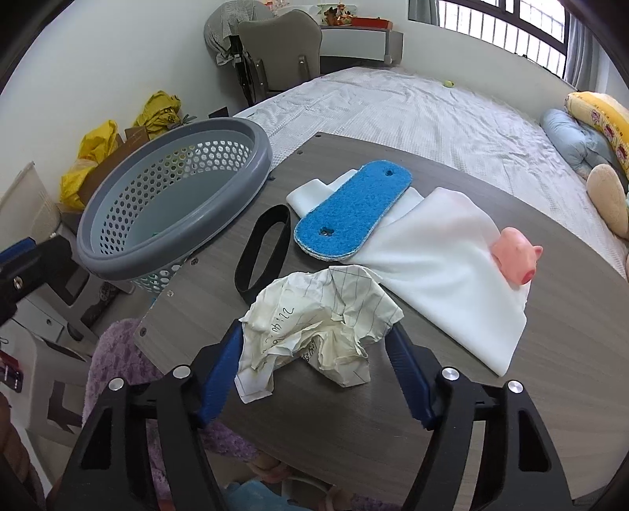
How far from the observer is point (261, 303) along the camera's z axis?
118 mm

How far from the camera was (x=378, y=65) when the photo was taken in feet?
3.25

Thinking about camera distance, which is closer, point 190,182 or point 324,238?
point 324,238

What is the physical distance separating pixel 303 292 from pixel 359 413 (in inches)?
2.91

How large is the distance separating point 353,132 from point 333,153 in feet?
0.92

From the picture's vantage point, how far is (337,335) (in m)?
0.11

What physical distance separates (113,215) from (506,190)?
70.3 cm

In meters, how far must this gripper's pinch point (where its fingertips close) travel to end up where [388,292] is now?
0.06

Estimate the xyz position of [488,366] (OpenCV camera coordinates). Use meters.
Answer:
(0.111, 0.063, 0.117)

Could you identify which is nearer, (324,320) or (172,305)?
(324,320)

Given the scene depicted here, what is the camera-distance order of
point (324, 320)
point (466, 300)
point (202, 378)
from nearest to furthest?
point (202, 378), point (324, 320), point (466, 300)

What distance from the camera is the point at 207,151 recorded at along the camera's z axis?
0.32 m

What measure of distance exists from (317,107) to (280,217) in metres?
0.56

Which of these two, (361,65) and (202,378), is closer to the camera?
(202,378)

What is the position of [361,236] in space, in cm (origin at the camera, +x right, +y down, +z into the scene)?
(3.2, -2.2, 16.3)

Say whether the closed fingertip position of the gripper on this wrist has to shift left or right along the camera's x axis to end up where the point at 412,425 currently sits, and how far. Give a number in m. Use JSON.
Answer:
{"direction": "right", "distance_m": 0.053}

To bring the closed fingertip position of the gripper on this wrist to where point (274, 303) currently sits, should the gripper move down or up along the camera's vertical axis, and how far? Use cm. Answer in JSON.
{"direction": "up", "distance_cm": 1.9}

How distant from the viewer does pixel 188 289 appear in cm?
16.4

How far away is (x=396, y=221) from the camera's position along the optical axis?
0.553ft

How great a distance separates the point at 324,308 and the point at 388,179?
0.15 meters

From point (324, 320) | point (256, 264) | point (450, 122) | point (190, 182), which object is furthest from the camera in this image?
point (450, 122)

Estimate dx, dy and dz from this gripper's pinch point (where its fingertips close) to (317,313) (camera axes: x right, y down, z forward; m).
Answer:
(0.000, -0.015, -0.015)

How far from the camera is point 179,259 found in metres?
0.17

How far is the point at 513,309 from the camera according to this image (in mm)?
131

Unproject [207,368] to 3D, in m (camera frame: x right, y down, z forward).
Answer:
(-0.039, 0.036, 0.076)

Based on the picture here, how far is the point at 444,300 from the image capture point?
0.14 m

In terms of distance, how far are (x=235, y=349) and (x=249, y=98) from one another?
1.61 m
